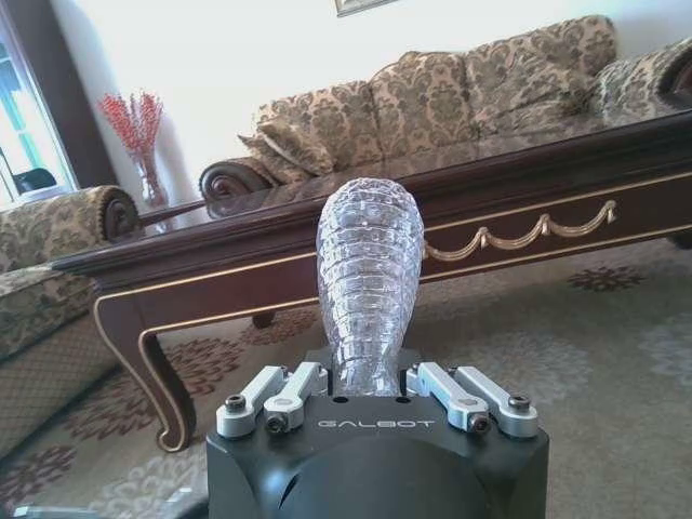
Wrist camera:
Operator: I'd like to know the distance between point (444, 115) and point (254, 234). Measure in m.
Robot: 1.867 meters
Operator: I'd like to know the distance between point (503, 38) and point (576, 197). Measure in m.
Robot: 2.198 meters
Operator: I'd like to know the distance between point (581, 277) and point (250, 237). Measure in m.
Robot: 1.127 meters
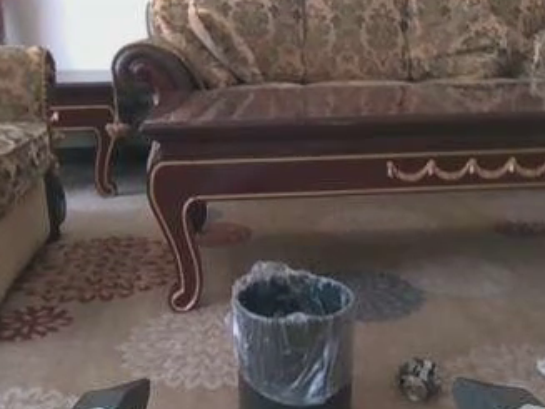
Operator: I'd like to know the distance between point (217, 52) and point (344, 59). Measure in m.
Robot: 0.775 meters
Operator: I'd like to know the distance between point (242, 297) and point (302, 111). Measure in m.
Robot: 0.720 meters
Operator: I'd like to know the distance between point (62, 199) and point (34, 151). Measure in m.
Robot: 0.489 meters
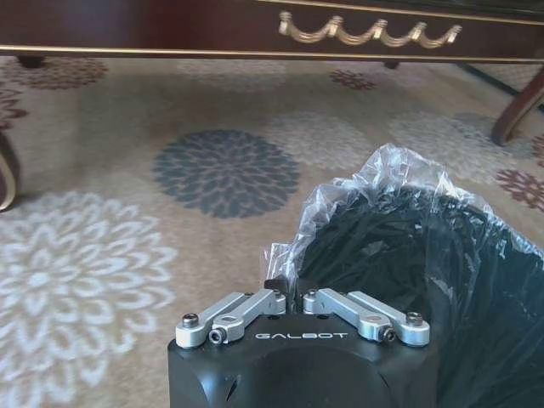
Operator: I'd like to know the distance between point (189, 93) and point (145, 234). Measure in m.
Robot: 0.637 meters
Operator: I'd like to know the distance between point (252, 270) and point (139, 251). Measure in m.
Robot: 0.219 meters
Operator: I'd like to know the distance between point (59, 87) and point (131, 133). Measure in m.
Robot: 0.339 meters
